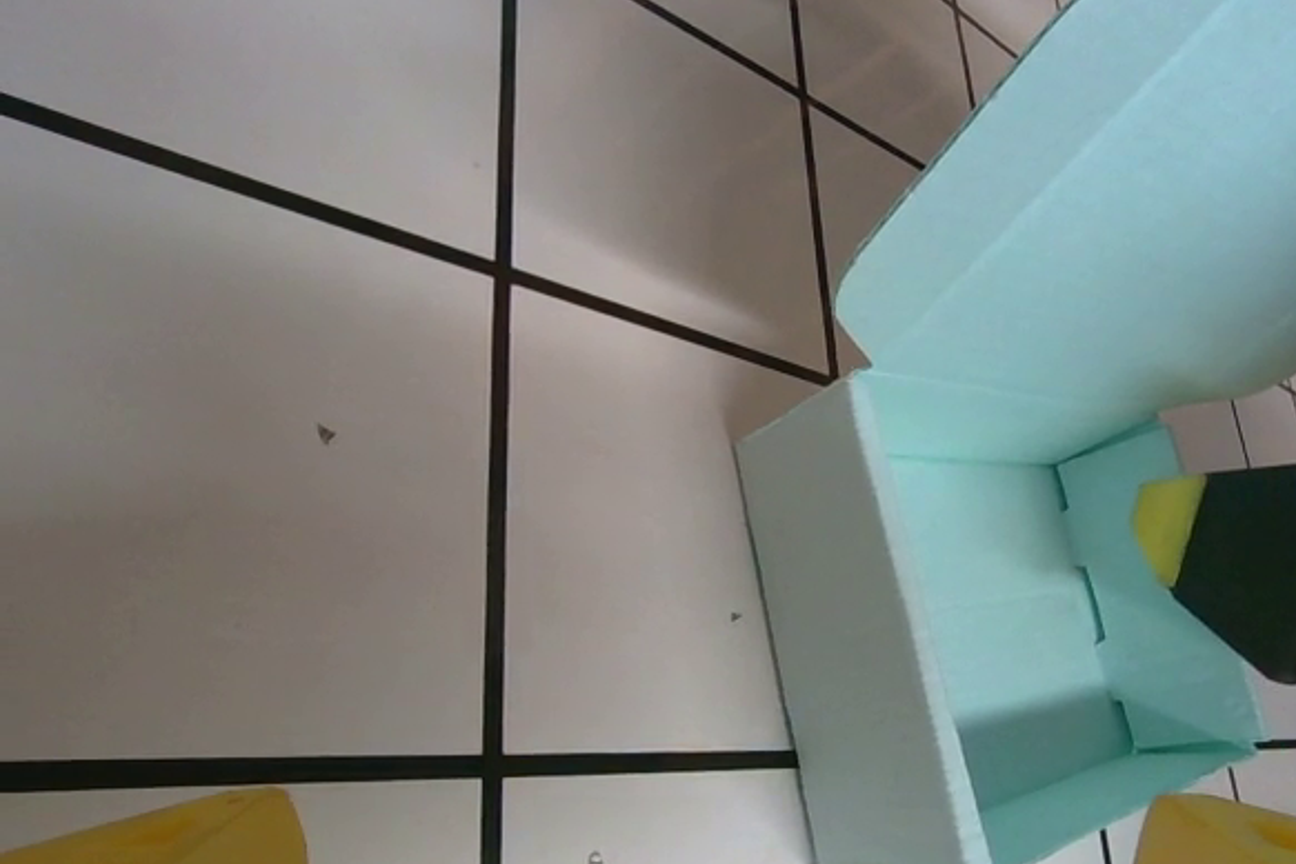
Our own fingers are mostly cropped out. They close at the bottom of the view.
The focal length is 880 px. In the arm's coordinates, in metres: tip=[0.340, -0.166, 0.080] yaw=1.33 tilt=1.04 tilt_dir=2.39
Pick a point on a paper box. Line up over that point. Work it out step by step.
Paper box: pixel (1179, 205)
Going straight down, the gripper lands at: (443, 850)
Gap right in the picture ~ 0.086 m
Gap up in the picture ~ 0.112 m
Picture right, in the arm's axes = (cos(yaw), sin(yaw)) = (cos(1.33), sin(1.33)) = (0.238, 0.971)
Picture up, in the arm's axes = (-sin(yaw), cos(yaw)) = (-0.971, 0.238)
Move = gap right * picture right + gap up * picture up = 0.086 * (0.238, 0.971) + 0.112 * (-0.971, 0.238) = (-0.088, 0.110) m
Target = tip + move = (0.340, -0.166) + (-0.088, 0.110) = (0.252, -0.056) m
Distance to move = sqrt((-0.088)**2 + 0.110**2) = 0.141 m
Lined up already (within 0.02 m)? 0.141 >= 0.02, so no
